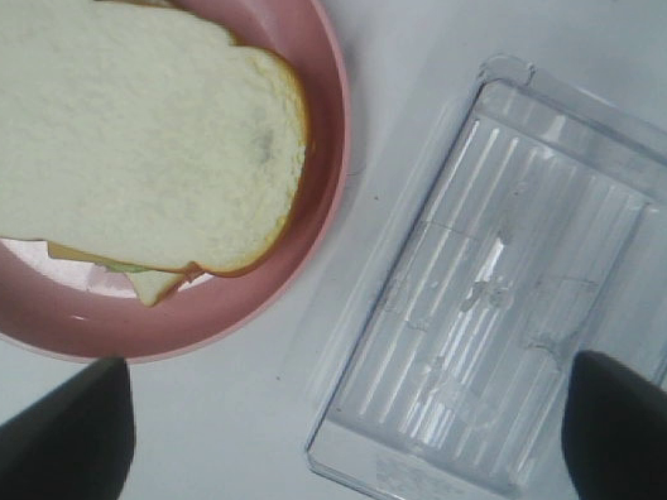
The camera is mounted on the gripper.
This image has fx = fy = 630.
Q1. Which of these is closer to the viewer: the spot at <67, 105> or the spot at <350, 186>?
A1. the spot at <67, 105>

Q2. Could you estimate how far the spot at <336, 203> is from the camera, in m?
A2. 0.284 meters

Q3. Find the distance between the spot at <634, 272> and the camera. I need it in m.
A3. 0.326 meters

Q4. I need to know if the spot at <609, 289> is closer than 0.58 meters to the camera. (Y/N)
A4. Y

